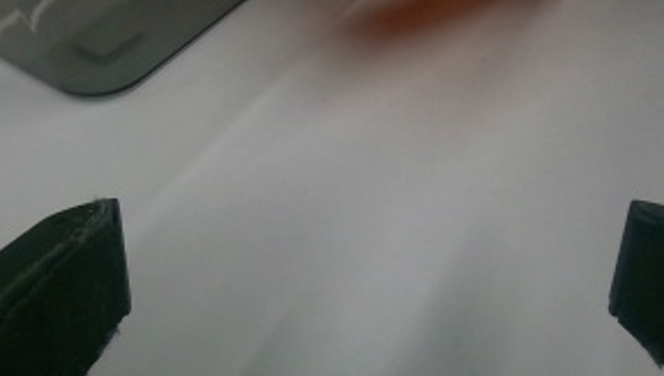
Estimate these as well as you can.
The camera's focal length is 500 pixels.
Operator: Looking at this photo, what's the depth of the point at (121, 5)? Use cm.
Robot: 21.6
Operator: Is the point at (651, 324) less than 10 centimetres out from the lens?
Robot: yes
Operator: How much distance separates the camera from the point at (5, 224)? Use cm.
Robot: 15.3
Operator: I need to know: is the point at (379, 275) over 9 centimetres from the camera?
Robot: yes
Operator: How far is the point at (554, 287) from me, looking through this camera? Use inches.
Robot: 6.1
